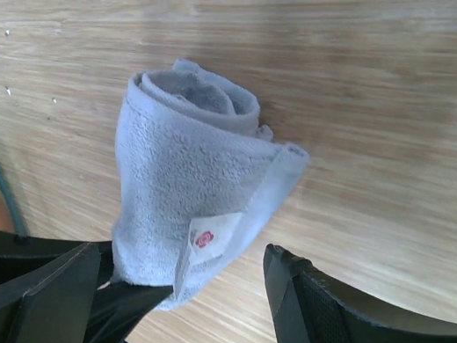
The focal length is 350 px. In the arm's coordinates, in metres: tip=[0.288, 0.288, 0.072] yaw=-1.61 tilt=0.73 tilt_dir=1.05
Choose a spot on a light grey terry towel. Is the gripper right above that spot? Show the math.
Light grey terry towel: at (206, 176)
Where the gripper would land: (186, 246)
Error right in the image ~ 0.010 m
Error up in the image ~ 0.037 m
Image right, in the arm's axes = (cos(yaw), sin(yaw)) = (cos(-1.61), sin(-1.61)) = (-0.039, -0.999)
Image up, in the arm's axes = (-sin(yaw), cos(yaw)) = (0.999, -0.039)
Move = error right * image right + error up * image up = 0.010 * (-0.039, -0.999) + 0.037 * (0.999, -0.039) = (0.037, -0.011) m
Target = tip + move = (0.288, 0.288) + (0.037, -0.011) = (0.325, 0.277) m
Length of the move = sqrt(0.037**2 + (-0.011)**2) = 0.039 m
Lined up (within 0.02 m)? 0.039 >= 0.02, so no
